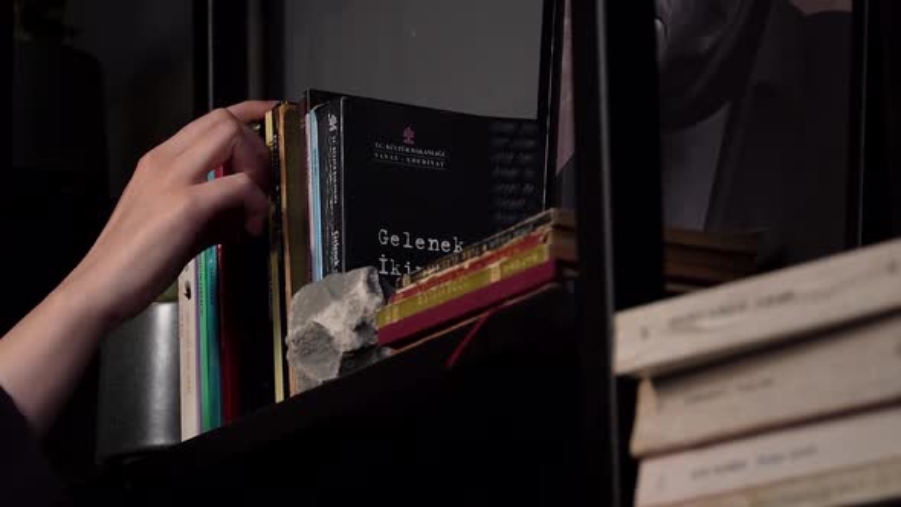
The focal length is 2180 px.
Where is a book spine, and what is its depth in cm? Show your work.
Location: (295, 209)
Edges: (295, 106), (295, 393)
Size in pixels = 393 - 106 = 287 px
Real size ≈ 20.7 cm
Depth = focal length × real size / size in pixels = 2180 × 20.7 / 287 = 157.2 cm
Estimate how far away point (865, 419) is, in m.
1.066
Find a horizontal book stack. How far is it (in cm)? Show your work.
Location: (480, 277)
Edges: (379, 327), (574, 231)
Size in pixels = √((574 - 379)² + (327 - 231)²) = 217 px
Real size ≈ 13.0 cm
Depth = focal length × real size / size in pixels = 2180 × 13.0 / 217 = 130.6 cm
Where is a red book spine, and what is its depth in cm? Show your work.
Location: (468, 304)
Edges: (379, 339), (556, 268)
Size in pixels = √((556 - 379)² + (339 - 268)²) = 191 px
Real size ≈ 11.5 cm
Depth = focal length × real size / size in pixels = 2180 × 11.5 / 191 = 131.3 cm
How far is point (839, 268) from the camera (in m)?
1.069
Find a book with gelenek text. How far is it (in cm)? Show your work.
Location: (414, 182)
Edges: (310, 197), (542, 164)
Size in pixels = √((542 - 310)² + (197 - 164)²) = 234 px
Real size ≈ 16.7 cm
Depth = focal length × real size / size in pixels = 2180 × 16.7 / 234 = 155.6 cm
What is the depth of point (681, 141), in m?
1.453
